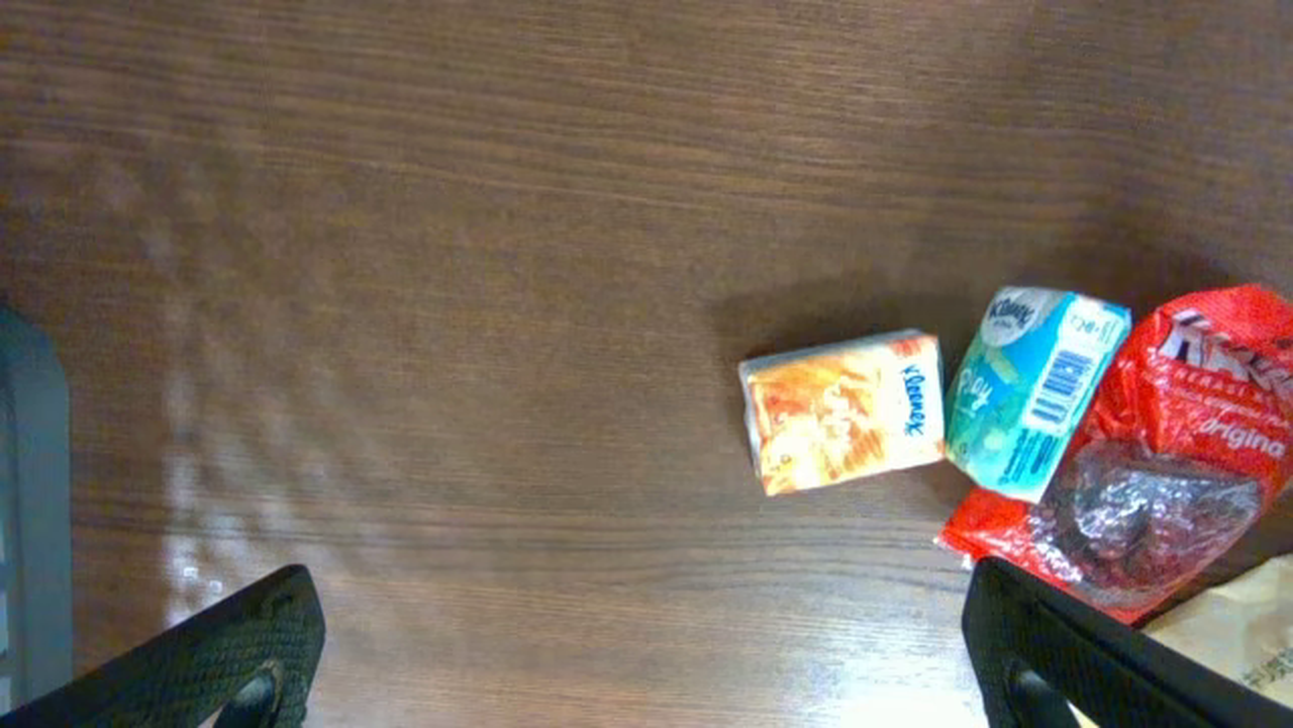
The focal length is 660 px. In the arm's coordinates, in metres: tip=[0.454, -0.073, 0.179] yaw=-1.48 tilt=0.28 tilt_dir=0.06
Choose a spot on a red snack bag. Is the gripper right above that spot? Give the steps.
Red snack bag: at (1160, 456)
Where the gripper would land: (642, 369)
Gap right in the image ≈ 0.203 m
Gap up in the image ≈ -0.027 m
Image right, in the arm's axes = (cos(yaw), sin(yaw)) = (cos(-1.48), sin(-1.48)) = (0.091, -0.996)
Image up, in the arm's axes = (-sin(yaw), cos(yaw)) = (0.996, 0.091)
Move = gap right × image right + gap up × image up = 0.203 × (0.091, -0.996) + (-0.027) × (0.996, 0.091) = (-0.008, -0.205) m
Target = tip + move = (0.454, -0.073) + (-0.008, -0.205) = (0.446, -0.278) m
Length of the move = √((-0.008)² + (-0.205)²) = 0.205 m
Lined up (within 0.02 m)? 0.205 ≥ 0.02, so no
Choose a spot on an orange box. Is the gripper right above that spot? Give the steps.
Orange box: at (845, 411)
Where the gripper would land: (642, 369)
Gap right in the image ≈ 0.079 m
Gap up in the image ≈ -0.011 m
Image right, in the arm's axes = (cos(yaw), sin(yaw)) = (cos(-1.48), sin(-1.48)) = (0.091, -0.996)
Image up, in the arm's axes = (-sin(yaw), cos(yaw)) = (0.996, 0.091)
Move = gap right × image right + gap up × image up = 0.079 × (0.091, -0.996) + (-0.011) × (0.996, 0.091) = (-0.004, -0.080) m
Target = tip + move = (0.454, -0.073) + (-0.004, -0.080) = (0.450, -0.153) m
Length of the move = √((-0.004)² + (-0.080)²) = 0.080 m
Lined up (within 0.02 m)? 0.080 ≥ 0.02, so no
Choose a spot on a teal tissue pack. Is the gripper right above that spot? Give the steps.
Teal tissue pack: at (1035, 385)
Where the gripper would land: (642, 369)
Gap right in the image ≈ 0.139 m
Gap up in the image ≈ 0.004 m
Image right, in the arm's axes = (cos(yaw), sin(yaw)) = (cos(-1.48), sin(-1.48)) = (0.091, -0.996)
Image up, in the arm's axes = (-sin(yaw), cos(yaw)) = (0.996, 0.091)
Move = gap right × image right + gap up × image up = 0.139 × (0.091, -0.996) + 0.004 × (0.996, 0.091) = (0.017, -0.138) m
Target = tip + move = (0.454, -0.073) + (0.017, -0.138) = (0.471, -0.211) m
Length of the move = √(0.017² + (-0.138)²) = 0.139 m
Lined up (within 0.02 m)? 0.139 ≥ 0.02, so no
